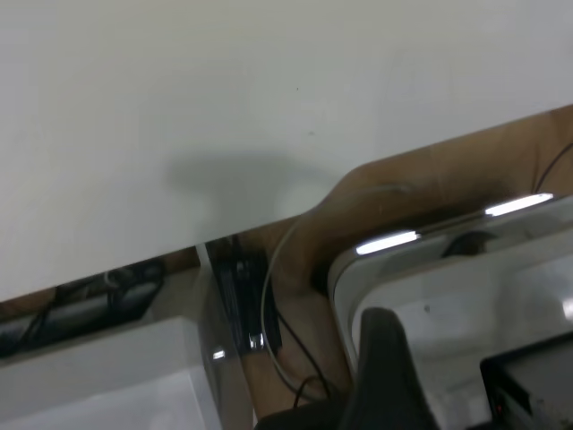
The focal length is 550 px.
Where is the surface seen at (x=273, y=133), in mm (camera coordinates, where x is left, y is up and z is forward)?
(15, 72, 443)

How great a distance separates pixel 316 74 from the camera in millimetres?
440

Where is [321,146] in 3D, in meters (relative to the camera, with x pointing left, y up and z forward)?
(-0.024, 0.061, 0.448)

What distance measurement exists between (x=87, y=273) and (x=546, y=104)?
0.400 m

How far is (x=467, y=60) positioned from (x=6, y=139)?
14.54 inches

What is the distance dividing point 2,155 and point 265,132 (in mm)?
205

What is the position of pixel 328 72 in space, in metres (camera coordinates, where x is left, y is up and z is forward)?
(-0.028, 0.120, 0.440)

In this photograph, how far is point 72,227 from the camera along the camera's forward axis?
44.2cm

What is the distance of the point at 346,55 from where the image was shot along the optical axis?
43.9 centimetres

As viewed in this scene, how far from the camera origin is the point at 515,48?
0.449m

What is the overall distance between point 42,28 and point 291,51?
19.0 cm

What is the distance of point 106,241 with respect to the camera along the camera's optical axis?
44.5cm

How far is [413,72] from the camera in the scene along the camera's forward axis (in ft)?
1.461

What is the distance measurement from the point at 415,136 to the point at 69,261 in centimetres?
29.9

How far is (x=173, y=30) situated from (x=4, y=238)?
212 millimetres

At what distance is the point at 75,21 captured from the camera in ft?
1.380

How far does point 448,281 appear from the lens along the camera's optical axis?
0.641 meters

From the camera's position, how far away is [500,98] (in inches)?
17.84
